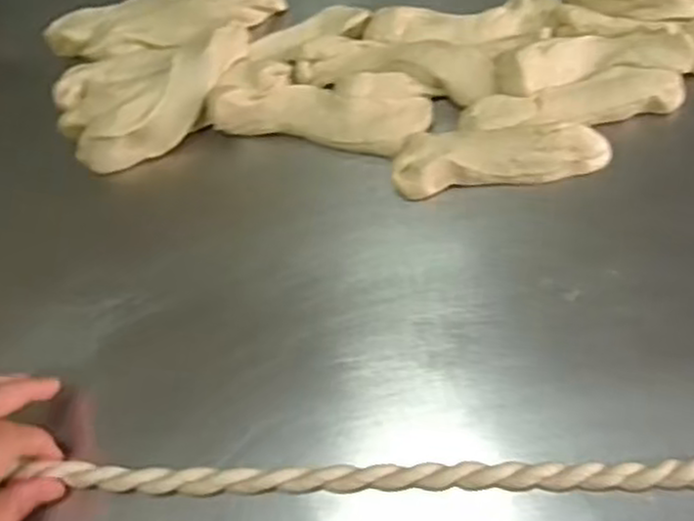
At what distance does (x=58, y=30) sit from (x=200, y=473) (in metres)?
0.388

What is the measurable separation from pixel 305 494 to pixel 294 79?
0.306 metres

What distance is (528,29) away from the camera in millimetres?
541

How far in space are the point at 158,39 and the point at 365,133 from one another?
20.0 centimetres

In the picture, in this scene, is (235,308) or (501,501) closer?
(501,501)

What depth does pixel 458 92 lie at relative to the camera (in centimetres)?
51.5

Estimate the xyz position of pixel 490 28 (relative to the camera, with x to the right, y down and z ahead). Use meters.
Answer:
(0.109, -0.177, 0.545)

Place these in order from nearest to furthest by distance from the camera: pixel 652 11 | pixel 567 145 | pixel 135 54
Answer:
pixel 567 145
pixel 652 11
pixel 135 54

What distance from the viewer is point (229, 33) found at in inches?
22.09

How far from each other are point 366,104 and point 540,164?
0.132 m

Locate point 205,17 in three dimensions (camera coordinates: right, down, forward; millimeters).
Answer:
(-107, -189, 586)

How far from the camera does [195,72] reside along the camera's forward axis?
546 mm

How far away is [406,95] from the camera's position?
517 millimetres

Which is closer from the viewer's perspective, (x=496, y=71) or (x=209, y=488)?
(x=209, y=488)

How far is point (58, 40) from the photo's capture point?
24.00 inches

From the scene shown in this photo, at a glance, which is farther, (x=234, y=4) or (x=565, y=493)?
(x=234, y=4)

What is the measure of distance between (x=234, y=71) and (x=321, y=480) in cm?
30.4

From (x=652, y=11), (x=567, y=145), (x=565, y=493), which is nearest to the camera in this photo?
(x=565, y=493)

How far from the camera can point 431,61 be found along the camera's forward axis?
20.32 inches

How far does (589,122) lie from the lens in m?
0.485

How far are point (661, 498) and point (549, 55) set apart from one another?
301 millimetres

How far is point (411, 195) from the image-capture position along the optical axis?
0.487m

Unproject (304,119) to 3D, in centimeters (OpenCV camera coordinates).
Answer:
(-2.9, -10.0, 52.8)
